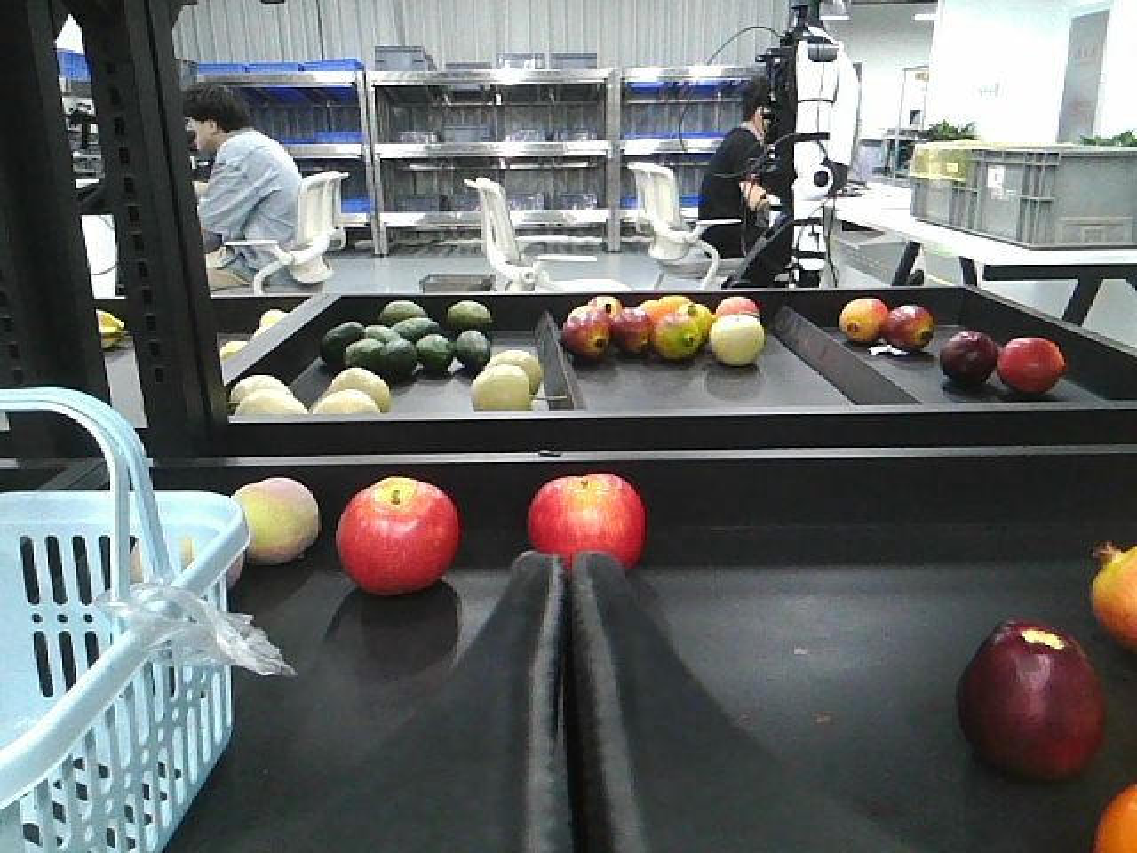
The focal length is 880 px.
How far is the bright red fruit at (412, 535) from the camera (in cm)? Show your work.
Physical size: about 9.6 cm
Edges: (336, 535), (459, 535)
Size in pixels = 459 - 336 = 123 px
Depth = focal length * physical size / size in pixels = 880 * 9.6 / 123 = 68.7 cm
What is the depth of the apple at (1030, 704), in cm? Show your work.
Physical size: about 8.4 cm
Edges: (1022, 776), (1041, 624)
Size in pixels = sqrt((1041 - 1022)^2 + (776 - 624)^2) = 153 px
Depth = focal length * physical size / size in pixels = 880 * 8.4 / 153 = 48.3 cm
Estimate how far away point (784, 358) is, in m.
1.401
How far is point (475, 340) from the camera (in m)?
1.337
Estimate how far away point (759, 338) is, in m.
1.326
